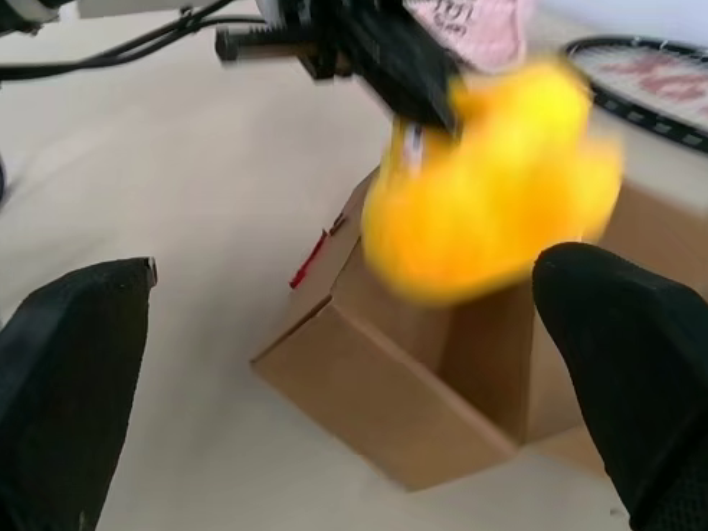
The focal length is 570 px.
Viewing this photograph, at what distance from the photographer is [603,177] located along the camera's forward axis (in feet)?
0.539

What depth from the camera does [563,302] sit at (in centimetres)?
9.5

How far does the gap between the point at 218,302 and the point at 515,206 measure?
0.191m

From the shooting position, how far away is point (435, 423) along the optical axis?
0.197 metres

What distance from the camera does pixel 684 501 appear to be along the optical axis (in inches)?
2.66

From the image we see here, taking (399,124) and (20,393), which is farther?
(399,124)

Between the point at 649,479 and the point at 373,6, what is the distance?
18.9 centimetres

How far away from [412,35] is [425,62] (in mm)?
16

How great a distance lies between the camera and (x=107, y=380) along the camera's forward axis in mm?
78

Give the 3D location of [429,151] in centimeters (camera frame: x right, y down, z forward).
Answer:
(2.4, -3.7, 18.5)

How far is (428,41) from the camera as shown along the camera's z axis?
0.209 m

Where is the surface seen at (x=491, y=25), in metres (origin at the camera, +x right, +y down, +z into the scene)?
(0.160, -0.283, 0.663)

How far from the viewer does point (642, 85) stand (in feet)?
1.997

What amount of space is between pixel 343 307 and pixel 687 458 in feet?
0.394

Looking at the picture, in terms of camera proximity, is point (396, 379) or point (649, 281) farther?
point (396, 379)

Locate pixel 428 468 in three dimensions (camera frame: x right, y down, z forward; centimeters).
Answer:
(2.8, 7.7, 22.0)

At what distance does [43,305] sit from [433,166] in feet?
0.421

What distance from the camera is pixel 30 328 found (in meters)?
0.066

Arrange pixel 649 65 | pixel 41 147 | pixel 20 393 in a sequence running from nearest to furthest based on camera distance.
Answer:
1. pixel 20 393
2. pixel 41 147
3. pixel 649 65

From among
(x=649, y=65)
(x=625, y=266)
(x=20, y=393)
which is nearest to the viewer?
(x=20, y=393)

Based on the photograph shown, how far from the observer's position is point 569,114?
0.548ft

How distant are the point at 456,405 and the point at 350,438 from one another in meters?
0.057

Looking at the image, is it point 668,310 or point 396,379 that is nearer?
point 668,310
